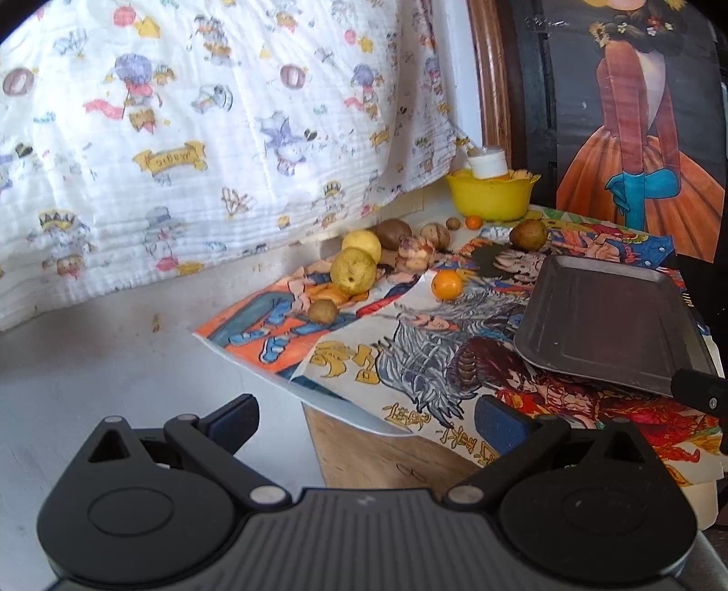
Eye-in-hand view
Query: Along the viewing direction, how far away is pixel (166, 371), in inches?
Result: Somewhere near 13.0 in.
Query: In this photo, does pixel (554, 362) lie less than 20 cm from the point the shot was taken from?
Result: No
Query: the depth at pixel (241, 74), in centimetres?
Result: 26.9 cm or so.
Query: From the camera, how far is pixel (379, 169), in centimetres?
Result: That's 47.2 cm.
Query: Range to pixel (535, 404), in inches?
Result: Estimated at 8.5 in.
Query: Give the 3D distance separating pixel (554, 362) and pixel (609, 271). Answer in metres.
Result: It comes to 0.265 m.
